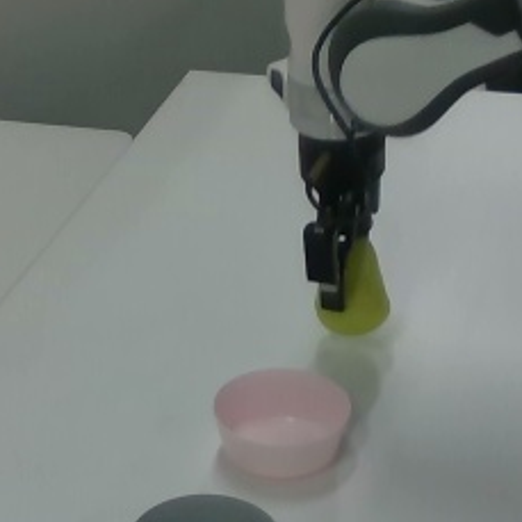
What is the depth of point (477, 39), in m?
0.965
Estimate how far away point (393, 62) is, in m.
0.993
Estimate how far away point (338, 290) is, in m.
1.264
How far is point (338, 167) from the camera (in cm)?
118.7
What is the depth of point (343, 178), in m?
1.192
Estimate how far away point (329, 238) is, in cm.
119.8
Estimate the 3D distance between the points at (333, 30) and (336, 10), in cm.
1.7
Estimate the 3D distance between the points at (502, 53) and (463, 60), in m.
0.027
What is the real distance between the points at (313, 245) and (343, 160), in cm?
7.6
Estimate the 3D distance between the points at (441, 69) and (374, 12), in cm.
6.4
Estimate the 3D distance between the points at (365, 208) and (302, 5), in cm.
22.7
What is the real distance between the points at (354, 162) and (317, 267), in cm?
10.2
